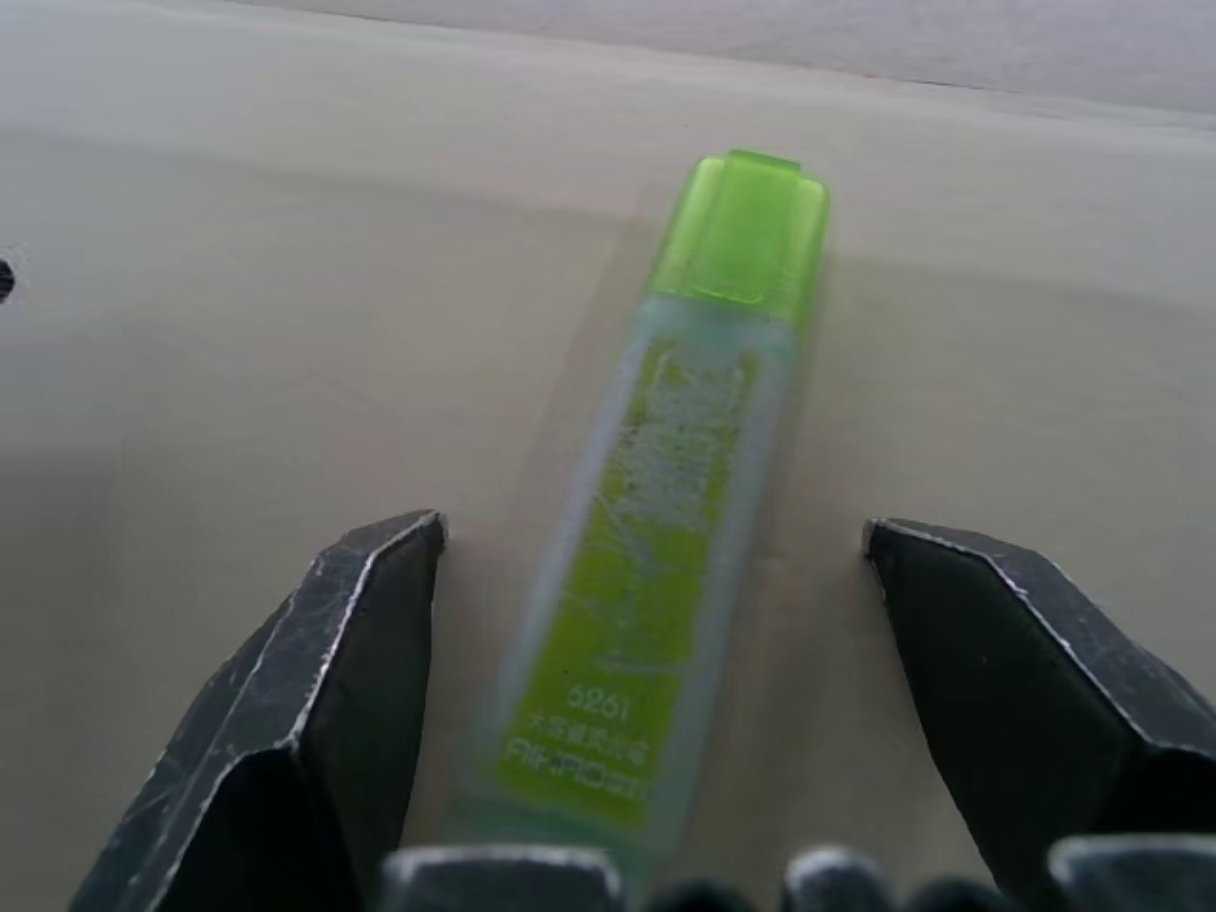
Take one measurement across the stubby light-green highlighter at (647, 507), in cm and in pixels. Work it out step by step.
Real size ≈ 2.2 cm
Edge pixels: (574, 485), (749, 539)
Size in the image = √((749 − 574)² + (539 − 485)²) = 183 px
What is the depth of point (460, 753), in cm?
9.0
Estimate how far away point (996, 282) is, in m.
0.123
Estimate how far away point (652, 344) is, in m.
0.103
